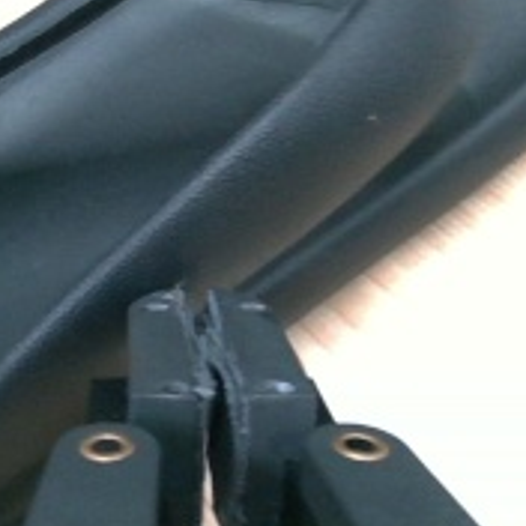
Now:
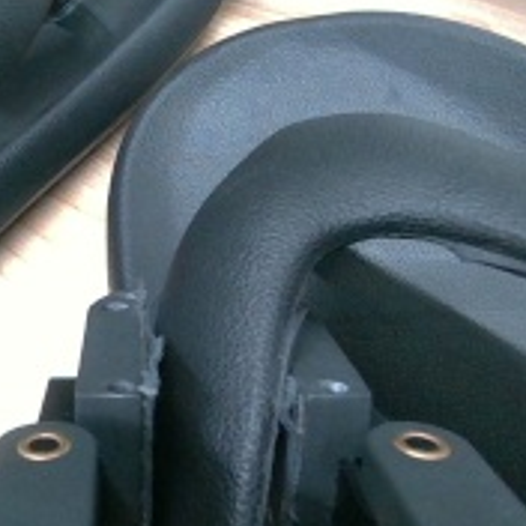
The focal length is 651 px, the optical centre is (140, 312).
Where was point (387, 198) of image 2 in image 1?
out of view
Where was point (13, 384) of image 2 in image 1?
hidden
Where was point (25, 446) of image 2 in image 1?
on the gripper
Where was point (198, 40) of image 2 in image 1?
out of view
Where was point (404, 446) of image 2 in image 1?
on the gripper
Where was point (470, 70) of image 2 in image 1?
out of view
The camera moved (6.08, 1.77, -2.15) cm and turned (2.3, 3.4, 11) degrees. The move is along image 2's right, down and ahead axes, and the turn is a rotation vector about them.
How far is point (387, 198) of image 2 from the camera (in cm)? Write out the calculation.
In image 1: out of view, so can't triangulate
Estimated depth ≈ 8.9 cm
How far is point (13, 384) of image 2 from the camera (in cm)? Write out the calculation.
In image 1: hidden, so can't triangulate
Estimated depth ≈ 15.3 cm
